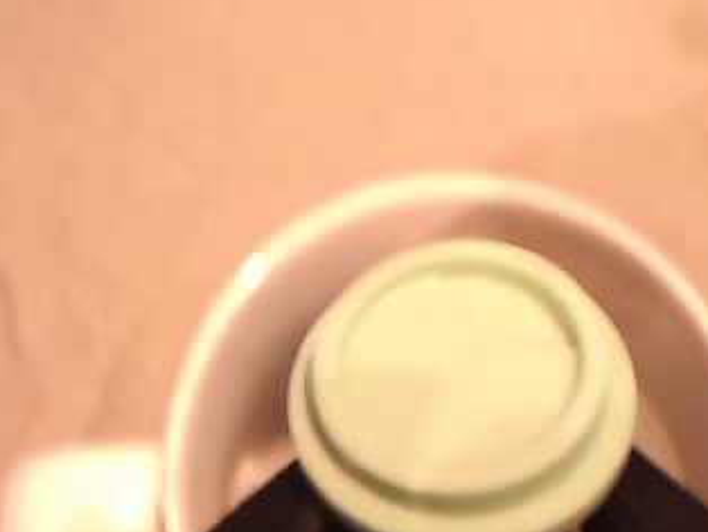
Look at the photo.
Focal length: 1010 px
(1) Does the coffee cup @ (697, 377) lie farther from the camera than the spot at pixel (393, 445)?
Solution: Yes
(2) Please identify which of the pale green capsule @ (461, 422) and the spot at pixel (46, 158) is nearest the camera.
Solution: The pale green capsule @ (461, 422)
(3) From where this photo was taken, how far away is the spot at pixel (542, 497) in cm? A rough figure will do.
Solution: Approx. 9 cm
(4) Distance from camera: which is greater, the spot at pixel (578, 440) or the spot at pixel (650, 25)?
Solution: The spot at pixel (650, 25)
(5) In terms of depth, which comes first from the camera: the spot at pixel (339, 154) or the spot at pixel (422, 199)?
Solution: The spot at pixel (422, 199)
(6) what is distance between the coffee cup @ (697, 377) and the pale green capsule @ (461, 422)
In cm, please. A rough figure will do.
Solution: Approx. 7 cm
